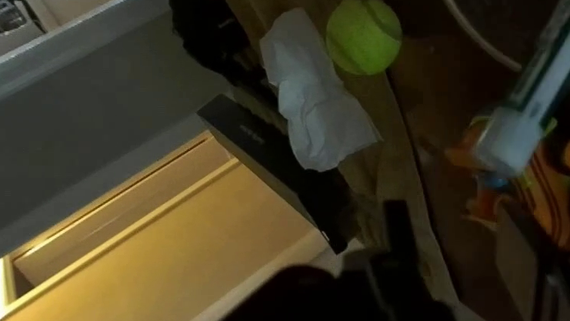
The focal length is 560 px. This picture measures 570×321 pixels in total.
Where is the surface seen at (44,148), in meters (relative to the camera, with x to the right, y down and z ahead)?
(-0.787, -0.038, 1.981)

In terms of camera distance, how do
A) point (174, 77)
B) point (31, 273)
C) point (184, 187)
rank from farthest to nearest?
point (184, 187)
point (31, 273)
point (174, 77)

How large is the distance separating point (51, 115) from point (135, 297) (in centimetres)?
145.0

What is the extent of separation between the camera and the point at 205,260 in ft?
10.459

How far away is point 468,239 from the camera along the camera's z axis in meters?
0.595

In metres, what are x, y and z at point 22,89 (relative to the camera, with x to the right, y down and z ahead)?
(-0.809, -0.221, 1.878)

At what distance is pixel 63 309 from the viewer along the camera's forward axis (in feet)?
10.600

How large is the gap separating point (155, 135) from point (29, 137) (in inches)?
16.55

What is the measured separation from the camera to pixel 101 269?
3.489 metres

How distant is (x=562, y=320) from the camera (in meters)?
0.108

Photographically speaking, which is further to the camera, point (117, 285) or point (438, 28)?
point (117, 285)

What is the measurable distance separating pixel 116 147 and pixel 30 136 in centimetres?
28.5

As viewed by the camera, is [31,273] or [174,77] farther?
[31,273]

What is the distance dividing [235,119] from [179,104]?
3.953ft

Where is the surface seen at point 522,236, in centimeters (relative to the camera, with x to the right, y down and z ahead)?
(6.0, 1.9, 13.6)

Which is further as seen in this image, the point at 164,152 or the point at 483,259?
the point at 164,152

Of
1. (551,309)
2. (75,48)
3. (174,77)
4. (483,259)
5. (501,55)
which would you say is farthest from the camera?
(174,77)

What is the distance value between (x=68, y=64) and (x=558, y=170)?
5.966 ft

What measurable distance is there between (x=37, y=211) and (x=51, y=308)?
1.459m

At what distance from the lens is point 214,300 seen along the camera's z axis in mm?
2857

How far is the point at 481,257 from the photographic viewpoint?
0.593 m

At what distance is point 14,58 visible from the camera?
183.0cm

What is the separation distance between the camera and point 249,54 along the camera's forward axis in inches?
32.42
